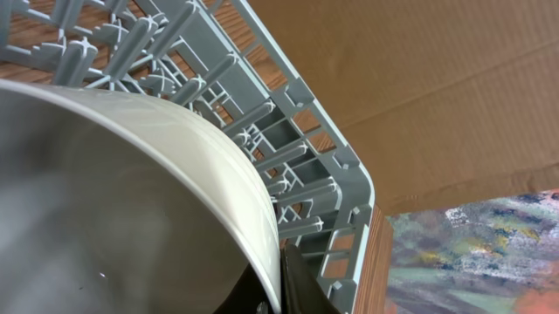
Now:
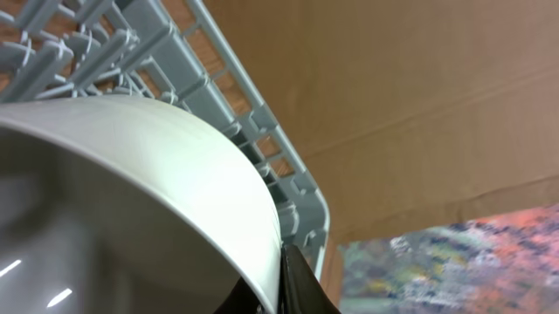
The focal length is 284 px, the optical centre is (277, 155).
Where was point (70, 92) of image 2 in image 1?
[107, 83]
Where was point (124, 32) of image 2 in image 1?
[146, 19]
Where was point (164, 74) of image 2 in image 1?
[195, 54]
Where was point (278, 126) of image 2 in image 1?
[315, 99]
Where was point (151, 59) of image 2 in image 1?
[181, 40]
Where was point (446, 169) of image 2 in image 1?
[515, 134]
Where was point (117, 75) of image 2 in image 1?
[150, 61]
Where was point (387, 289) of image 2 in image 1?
[441, 260]
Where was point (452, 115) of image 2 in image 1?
[525, 70]
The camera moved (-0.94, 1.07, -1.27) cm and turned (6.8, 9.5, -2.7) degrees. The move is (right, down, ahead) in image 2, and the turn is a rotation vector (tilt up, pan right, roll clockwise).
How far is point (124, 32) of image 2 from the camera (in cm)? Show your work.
Same point in image 1: (146, 19)
Lens distortion: small
With the camera's turn undone = (146, 19) rotated by (-6.8, -9.5, 2.7) degrees = (99, 41)
Parallax in x = 99 - 124 = -25 px
Pixels from centre = 99 - 277 = -178 px
Depth = (focal length · move right - pixels from centre · move ahead) / parallax = (284 · (-0.94) - (-178) · (-1.27)) / (-25) = (-266.96 - 226.06) / (-25) = -493.02 / (-25) = 19.7 cm
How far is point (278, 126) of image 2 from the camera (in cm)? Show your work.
Same point in image 1: (315, 99)
Lens distortion: small
With the camera's turn undone = (315, 99) rotated by (-6.8, -9.5, 2.7) degrees = (269, 134)
Parallax in x = 269 - 278 = -9 px, too small to triangulate
Depth by eye ≈ 32.7 cm
